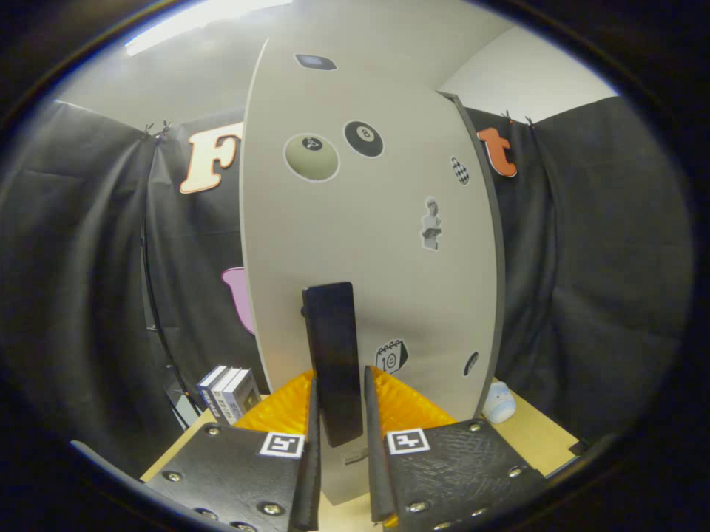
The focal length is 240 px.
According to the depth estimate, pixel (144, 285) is 0.590 m from the camera.
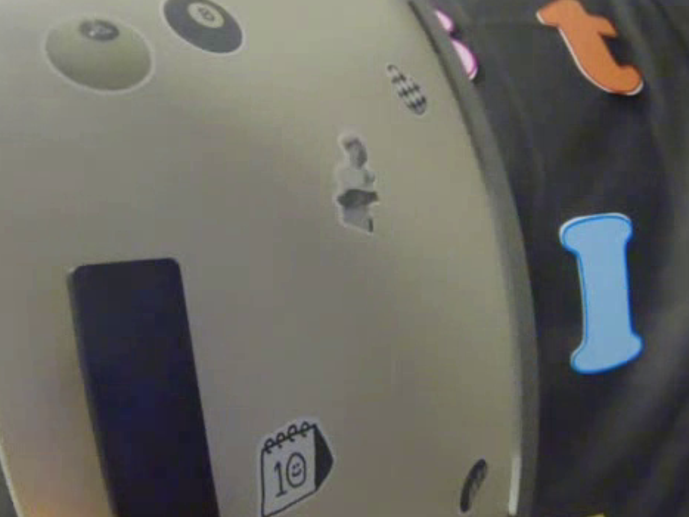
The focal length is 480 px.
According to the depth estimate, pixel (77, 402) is 0.121 m from the camera.
